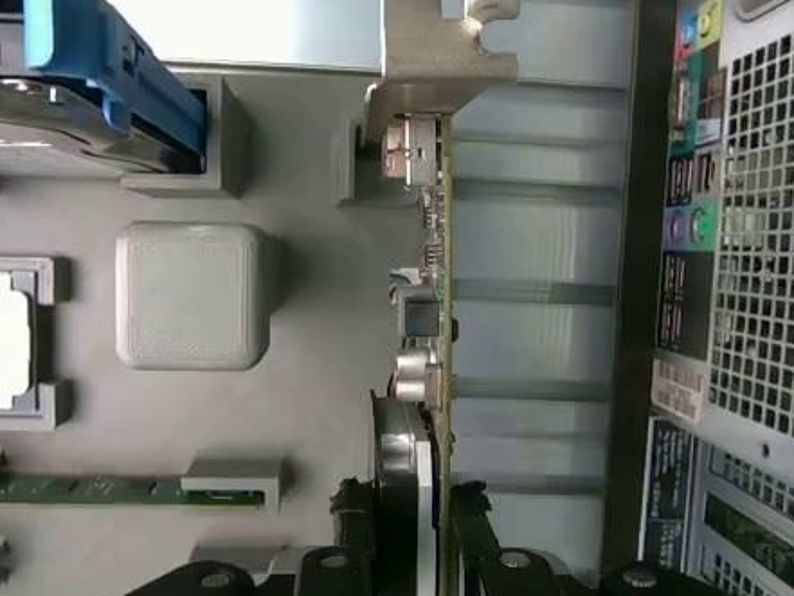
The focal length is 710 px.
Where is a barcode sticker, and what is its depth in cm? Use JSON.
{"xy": [679, 386], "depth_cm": 25.2}
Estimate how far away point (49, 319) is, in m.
0.272
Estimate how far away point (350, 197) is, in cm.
23.5
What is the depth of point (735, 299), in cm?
22.2
